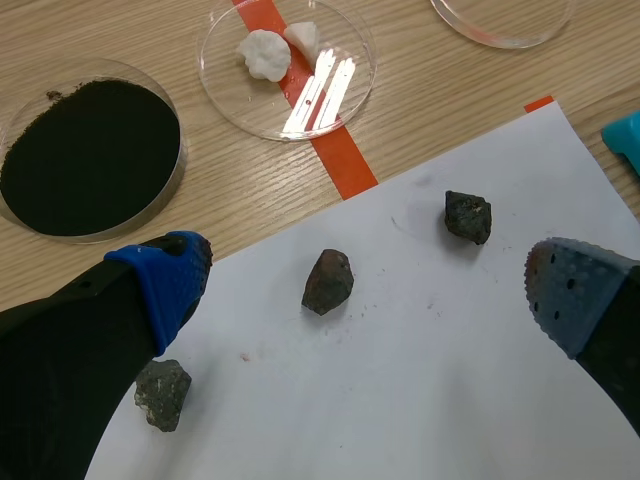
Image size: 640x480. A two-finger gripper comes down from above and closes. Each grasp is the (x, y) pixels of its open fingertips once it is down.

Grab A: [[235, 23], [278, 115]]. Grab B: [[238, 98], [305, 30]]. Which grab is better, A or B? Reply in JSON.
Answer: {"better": "A", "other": "blocked"}

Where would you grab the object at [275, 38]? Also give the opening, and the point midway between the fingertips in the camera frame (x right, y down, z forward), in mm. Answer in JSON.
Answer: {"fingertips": [[236, 18], [297, 112]], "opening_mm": 64, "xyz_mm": [-30, -94, 201]}

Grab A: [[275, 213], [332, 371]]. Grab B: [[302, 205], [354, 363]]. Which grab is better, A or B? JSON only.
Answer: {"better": "B", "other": "slips"}

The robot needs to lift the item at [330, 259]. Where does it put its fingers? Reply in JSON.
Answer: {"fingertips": [[285, 268], [373, 298]]}

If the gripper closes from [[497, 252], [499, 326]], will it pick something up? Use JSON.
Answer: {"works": false, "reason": "misses"}

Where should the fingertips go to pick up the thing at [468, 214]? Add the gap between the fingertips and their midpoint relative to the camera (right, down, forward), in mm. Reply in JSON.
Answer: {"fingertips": [[429, 181], [492, 265]], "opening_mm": 50, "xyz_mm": [66, -12, 189]}

